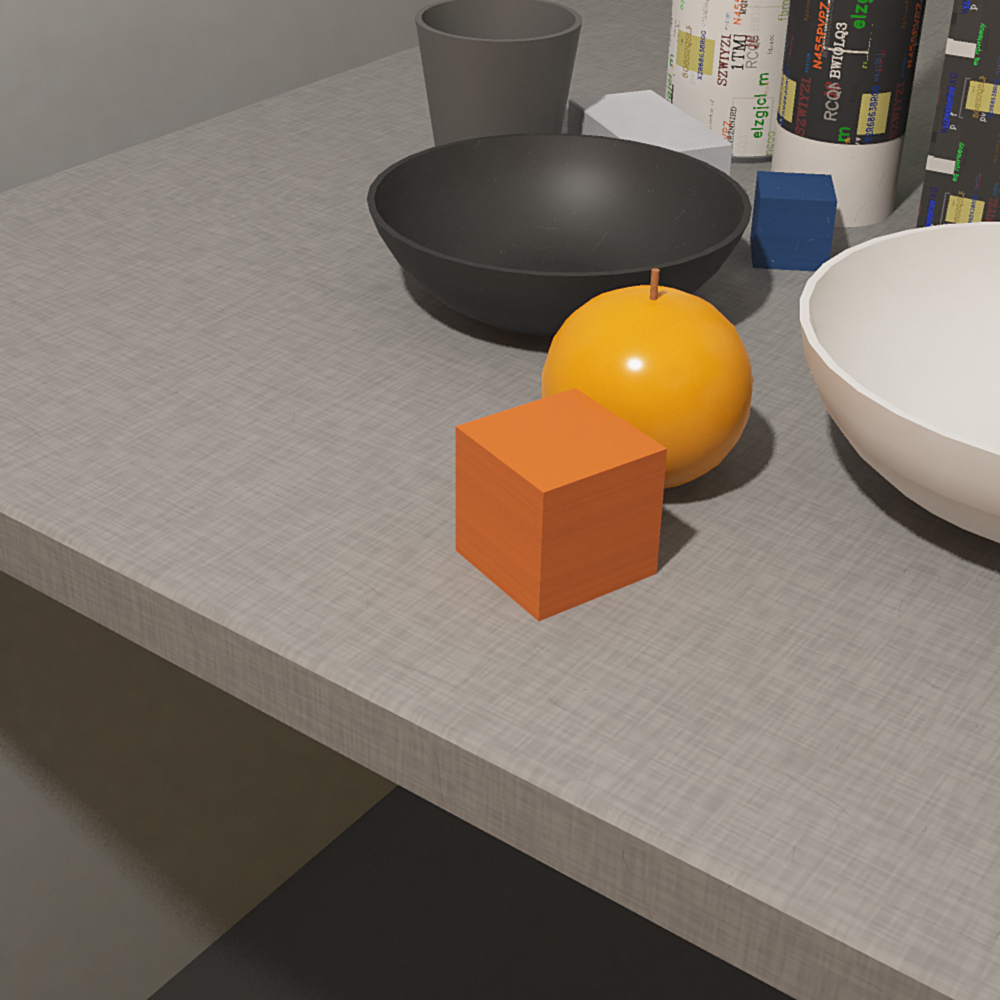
Is the distance from the camera to the block seen at 558,501 greater than the distance to the cube seen at 792,220? Answer yes or no.

no

From the camera, how far is the cup seen at 496,69 in inches?

27.9 inches

Tell me the distance between the block seen at 558,501 and the cube seen at 792,220. I need it in inches.

11.1 inches

What depth would a depth sensor at the camera report for the bowl seen at 553,223 in inches?

27.6 inches

Work out which of the spot at pixel 517,101 and the spot at pixel 567,332 is closer to the camera.

the spot at pixel 567,332

Distance to the spot at pixel 276,187 exceeds distance to the spot at pixel 731,460 by how much in inches?

8.5 inches

Determine whether the spot at pixel 858,350 is located at a distance greater than 30 inches from the camera. Answer yes or no.

no

Depth estimate for the spot at pixel 658,29, please. I need it in inches.

40.0 inches

